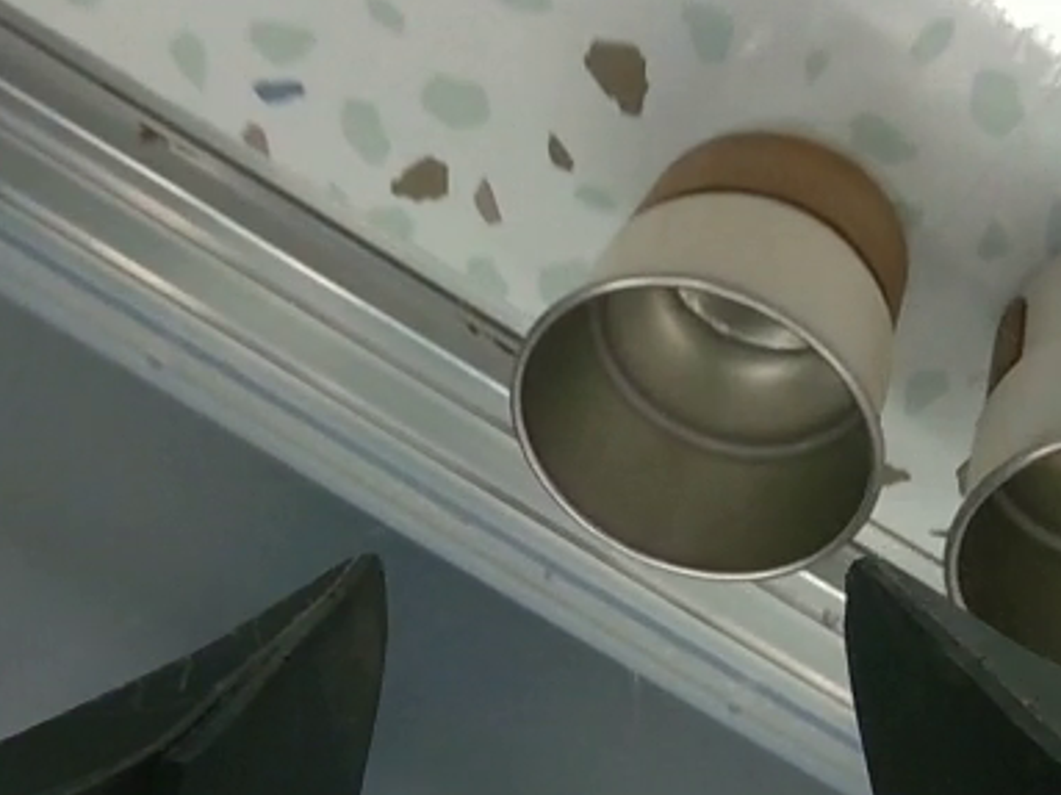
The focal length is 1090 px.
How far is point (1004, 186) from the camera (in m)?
0.252
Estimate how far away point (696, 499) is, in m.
0.258
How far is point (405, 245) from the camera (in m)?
0.319
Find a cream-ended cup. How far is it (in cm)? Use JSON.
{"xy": [696, 403], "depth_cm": 27.6}
